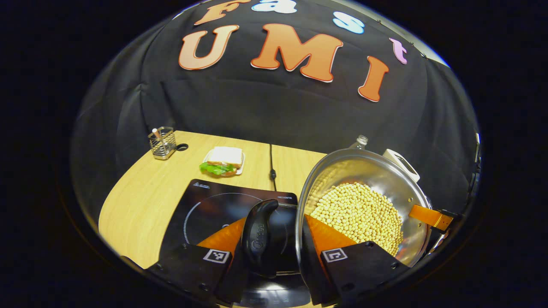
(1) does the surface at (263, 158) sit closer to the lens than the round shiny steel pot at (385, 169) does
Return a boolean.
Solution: false
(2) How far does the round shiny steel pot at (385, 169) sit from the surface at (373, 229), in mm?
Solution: Somewhere around 116 millimeters.
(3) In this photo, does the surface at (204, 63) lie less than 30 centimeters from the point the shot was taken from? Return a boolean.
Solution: false
